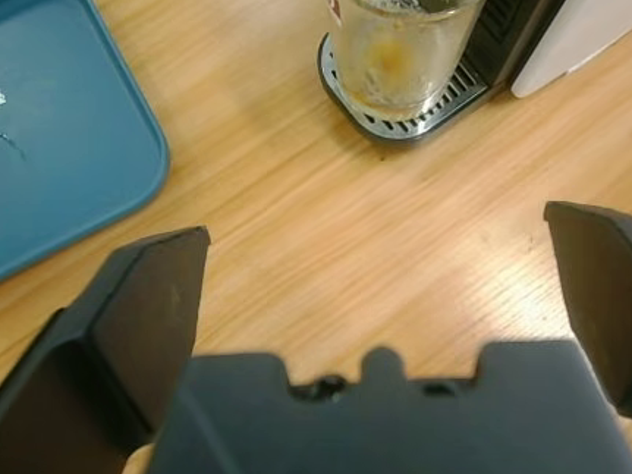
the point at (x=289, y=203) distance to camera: 26.1 centimeters.
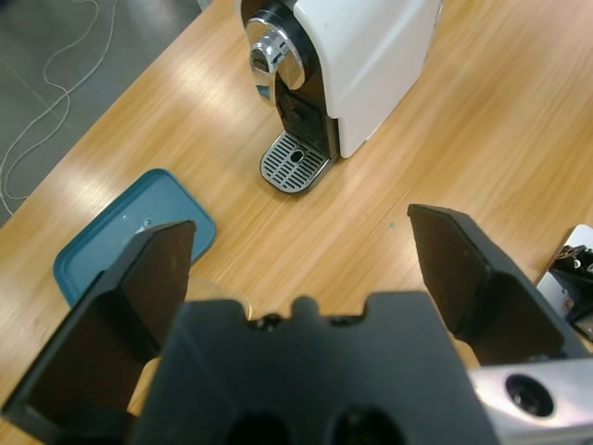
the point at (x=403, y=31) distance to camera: 27.9 centimeters.
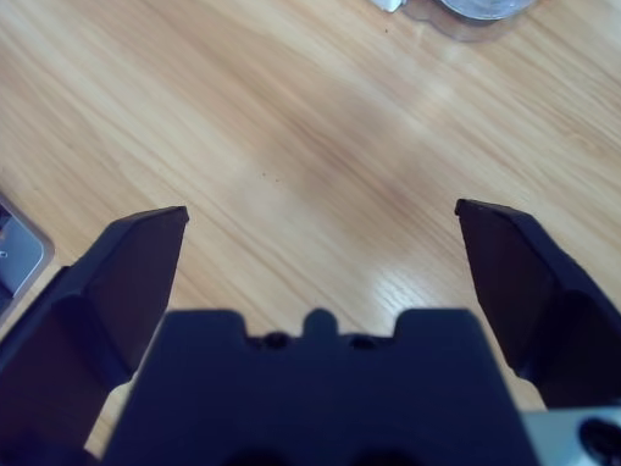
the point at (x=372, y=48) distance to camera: 23.5 centimeters.
